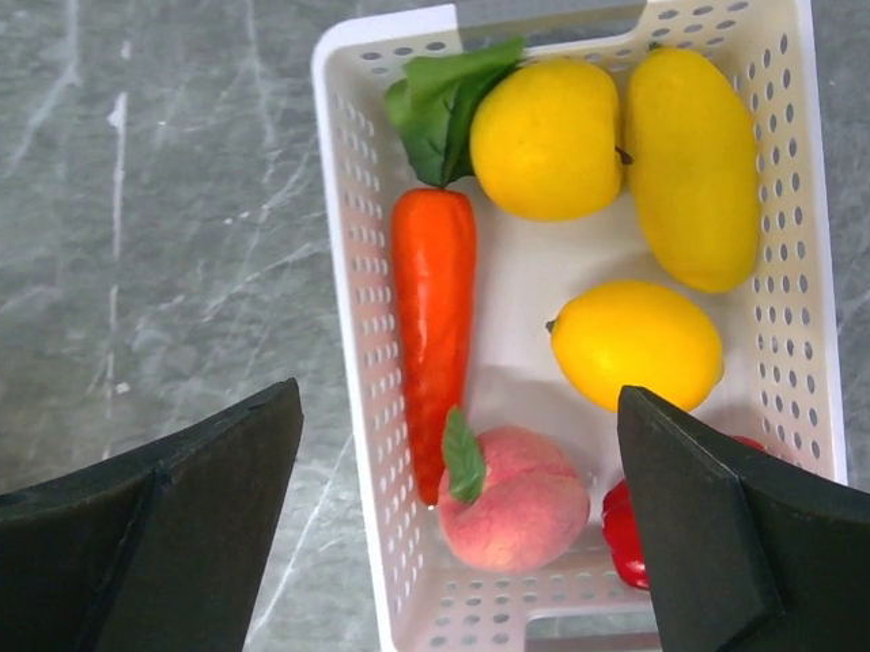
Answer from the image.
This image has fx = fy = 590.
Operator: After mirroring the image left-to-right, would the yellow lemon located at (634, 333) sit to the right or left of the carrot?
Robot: left
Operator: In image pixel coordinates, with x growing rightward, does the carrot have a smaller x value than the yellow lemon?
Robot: yes
